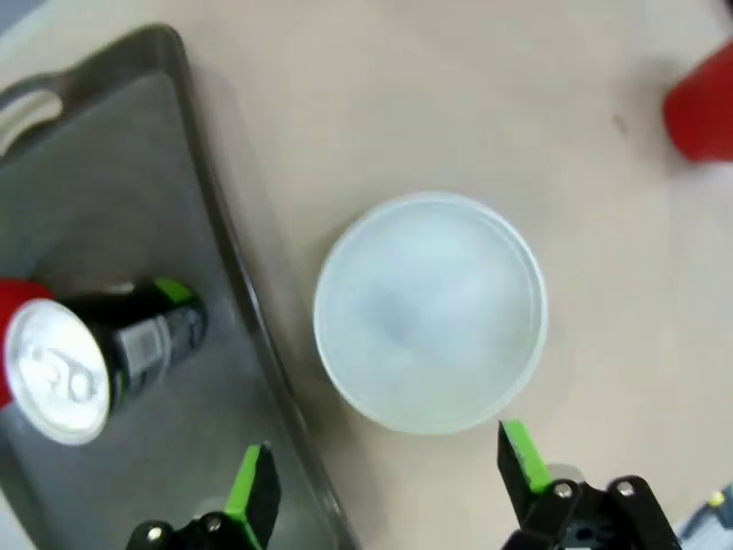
Question: How far off is pixel (477, 77) from whoever took this picture?
A: 9.3 inches
B: 6.2 inches
C: 4.2 inches
Answer: A

Question: please estimate depth for pixel (38, 291)
A: 8.2 inches
B: 2.5 inches
C: 4.5 inches
Answer: A

Question: Checking: how far is pixel (293, 94) from my camera right now?
A: 16.7 inches
B: 31.8 inches
C: 8.8 inches
D: 4.6 inches
Answer: C

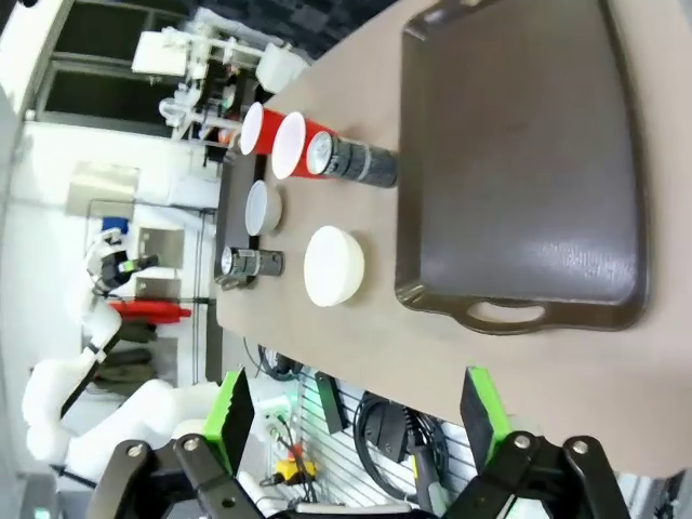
Question: How far off is pixel (223, 53) from whoever took this picture?
A: 97.0 inches
B: 47.4 inches
C: 198.5 inches
D: 406.3 inches
Answer: A

Question: please estimate depth for pixel (88, 53)
A: 231.3 inches
B: 116.5 inches
Answer: B

Question: Checking: how far is pixel (529, 35) from my camera right now?
A: 24.0 inches
B: 13.1 inches
Answer: B

